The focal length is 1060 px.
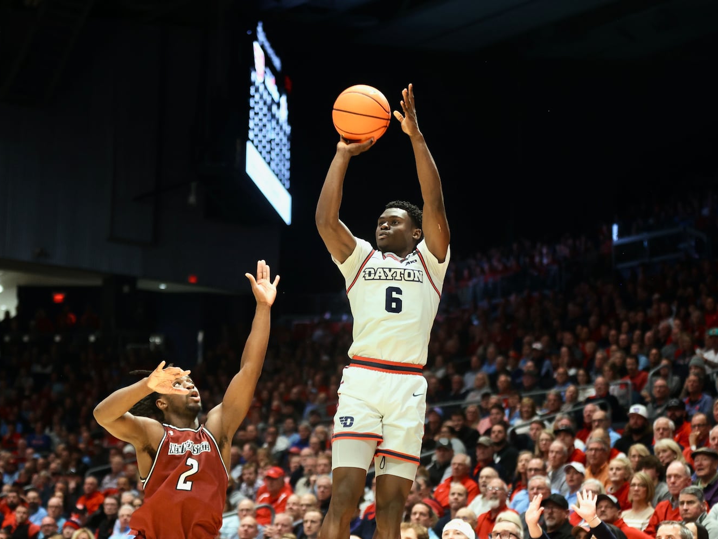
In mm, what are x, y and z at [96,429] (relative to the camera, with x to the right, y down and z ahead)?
(-4719, 2875, 19121)

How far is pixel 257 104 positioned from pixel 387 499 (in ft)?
45.5

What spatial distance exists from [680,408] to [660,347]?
3.81m

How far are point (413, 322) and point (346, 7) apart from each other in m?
16.3

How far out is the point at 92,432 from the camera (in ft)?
62.2

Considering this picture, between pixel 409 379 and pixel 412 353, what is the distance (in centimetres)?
15

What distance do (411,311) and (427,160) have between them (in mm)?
830

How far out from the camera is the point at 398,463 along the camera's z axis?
18.6ft

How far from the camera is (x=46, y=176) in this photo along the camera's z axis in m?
21.6

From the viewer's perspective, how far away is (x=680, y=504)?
8.15 metres

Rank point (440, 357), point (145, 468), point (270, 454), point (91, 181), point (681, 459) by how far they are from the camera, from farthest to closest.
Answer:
point (91, 181) > point (440, 357) > point (270, 454) > point (681, 459) > point (145, 468)

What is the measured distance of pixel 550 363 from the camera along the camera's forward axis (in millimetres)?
15350

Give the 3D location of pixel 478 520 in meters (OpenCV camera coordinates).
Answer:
(1.13, 2.36, 9.91)

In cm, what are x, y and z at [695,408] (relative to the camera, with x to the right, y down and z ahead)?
(361, 149, 1123)

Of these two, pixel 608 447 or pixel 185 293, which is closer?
pixel 608 447

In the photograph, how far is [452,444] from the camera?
40.2ft

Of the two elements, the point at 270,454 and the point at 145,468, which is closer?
the point at 145,468

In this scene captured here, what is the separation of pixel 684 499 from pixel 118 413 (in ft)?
15.8

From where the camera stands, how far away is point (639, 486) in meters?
8.85

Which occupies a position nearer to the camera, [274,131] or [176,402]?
[176,402]

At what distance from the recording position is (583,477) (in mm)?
9850

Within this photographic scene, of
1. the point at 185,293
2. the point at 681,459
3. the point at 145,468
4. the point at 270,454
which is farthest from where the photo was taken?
the point at 185,293

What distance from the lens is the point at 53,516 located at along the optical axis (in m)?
13.3
